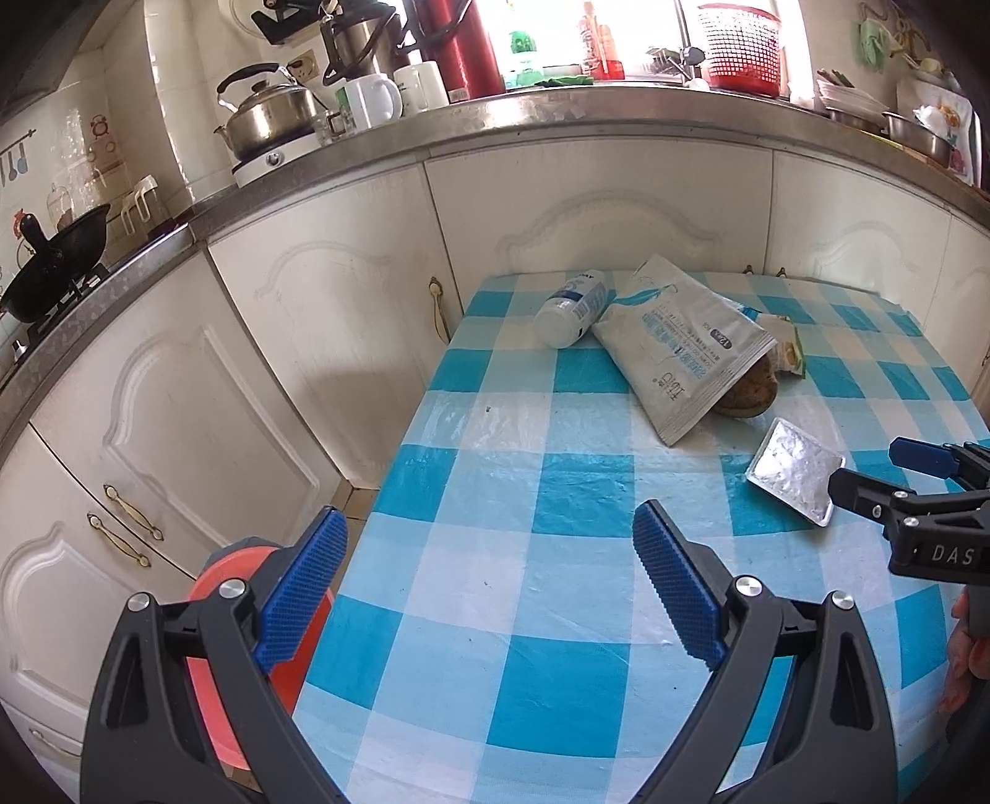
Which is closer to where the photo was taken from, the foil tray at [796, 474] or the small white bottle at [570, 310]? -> the foil tray
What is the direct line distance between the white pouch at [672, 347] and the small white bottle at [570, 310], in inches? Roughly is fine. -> 3 inches
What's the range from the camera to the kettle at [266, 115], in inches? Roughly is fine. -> 19 inches
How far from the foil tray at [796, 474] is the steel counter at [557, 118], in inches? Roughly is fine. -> 14 inches
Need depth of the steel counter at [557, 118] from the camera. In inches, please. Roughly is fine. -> 11 inches
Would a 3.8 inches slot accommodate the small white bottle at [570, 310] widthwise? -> yes
